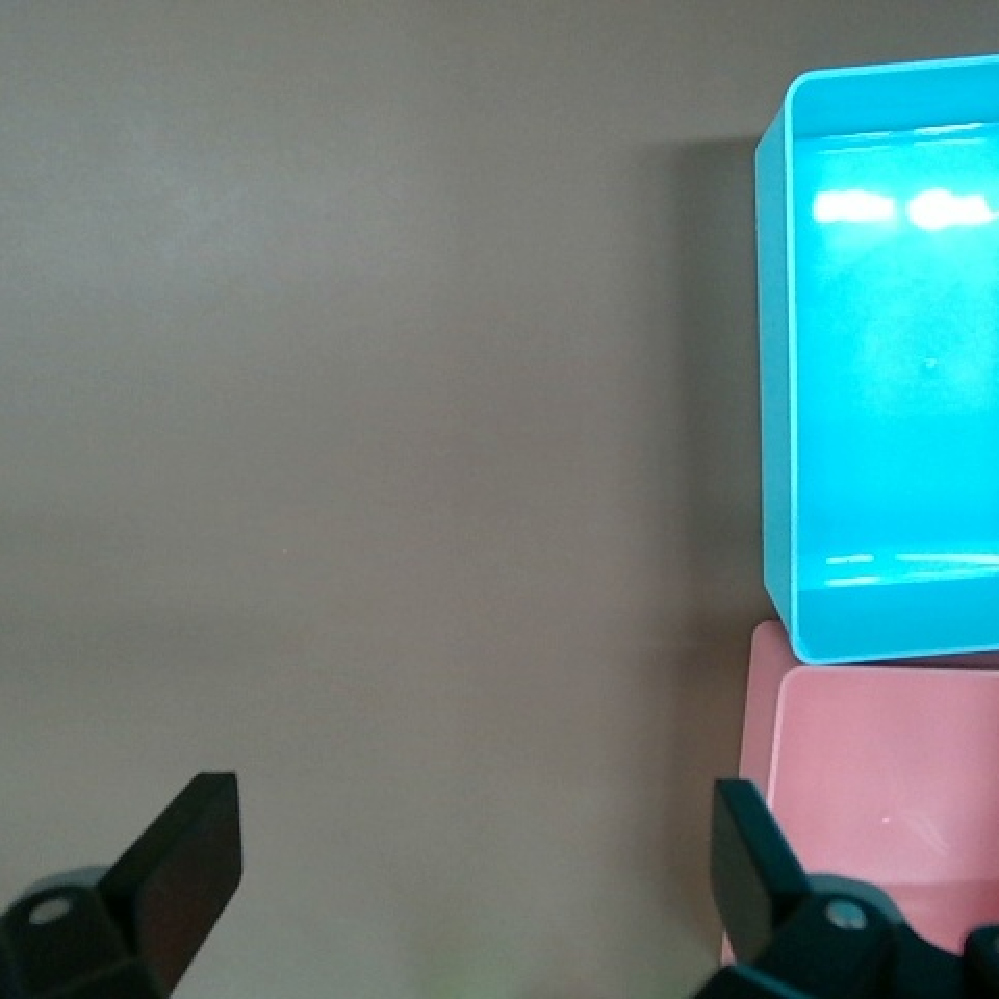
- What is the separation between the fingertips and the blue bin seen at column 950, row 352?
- 44.0cm
